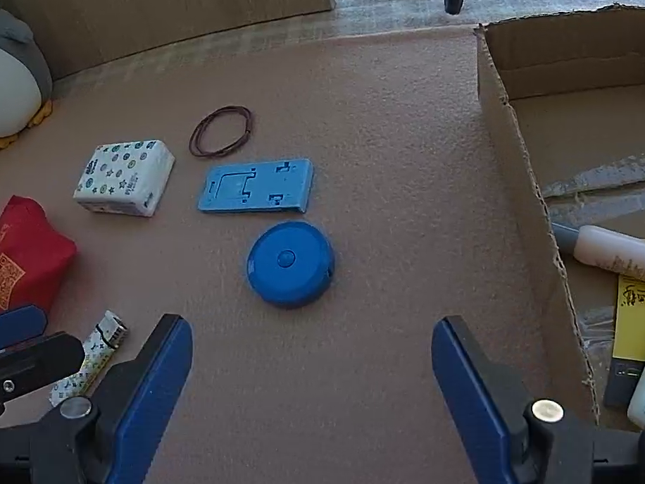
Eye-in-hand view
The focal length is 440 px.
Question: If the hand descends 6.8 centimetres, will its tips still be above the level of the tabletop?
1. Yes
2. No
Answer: 1

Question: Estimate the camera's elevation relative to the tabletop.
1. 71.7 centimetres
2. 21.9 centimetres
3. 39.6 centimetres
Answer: 2

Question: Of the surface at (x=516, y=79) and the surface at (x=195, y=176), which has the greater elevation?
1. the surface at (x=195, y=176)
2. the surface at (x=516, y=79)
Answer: 2

